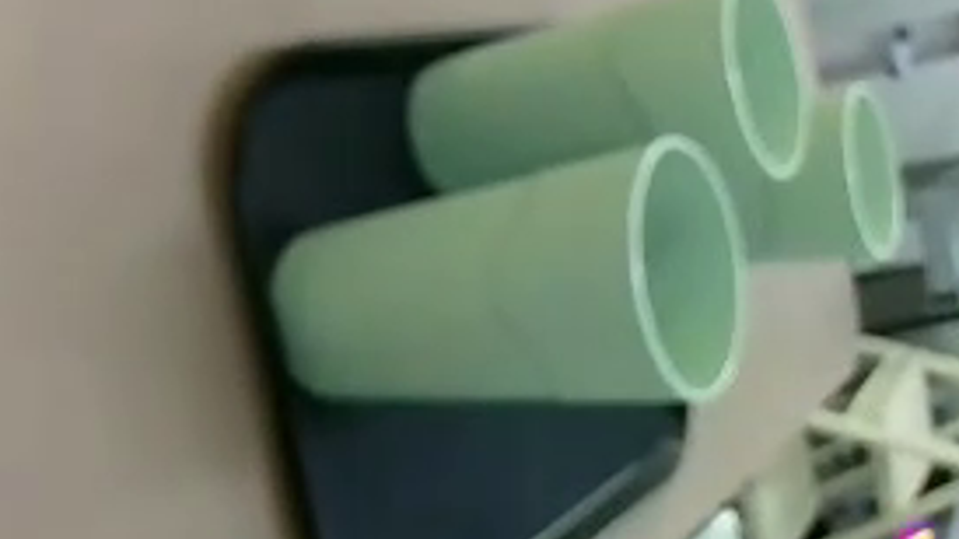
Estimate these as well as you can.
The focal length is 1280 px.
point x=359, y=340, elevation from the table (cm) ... 4.6
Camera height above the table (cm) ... 33.0
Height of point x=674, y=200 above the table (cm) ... 14.3
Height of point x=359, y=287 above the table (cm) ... 4.9
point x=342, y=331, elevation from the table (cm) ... 3.9
